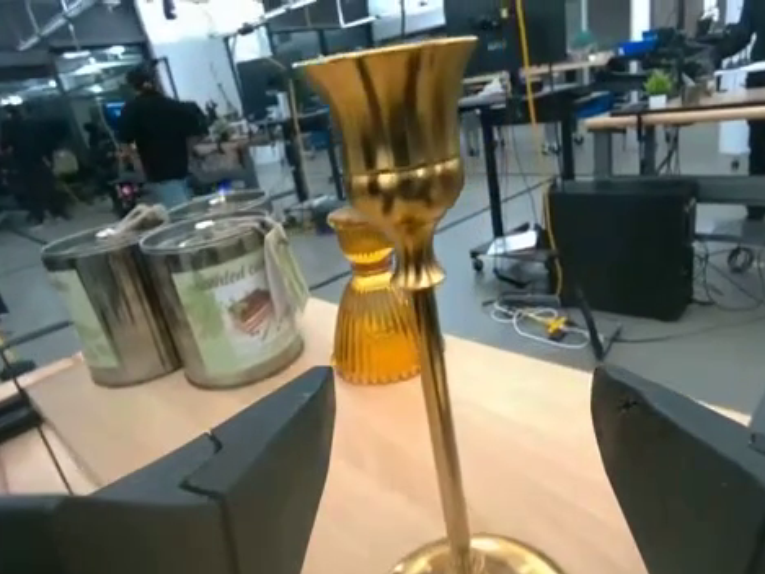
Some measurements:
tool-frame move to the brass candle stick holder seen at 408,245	12 mm to the left / 28 mm up / 8 mm forward
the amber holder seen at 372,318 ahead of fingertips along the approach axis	182 mm
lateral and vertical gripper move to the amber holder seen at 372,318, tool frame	36 mm to the left / 62 mm down
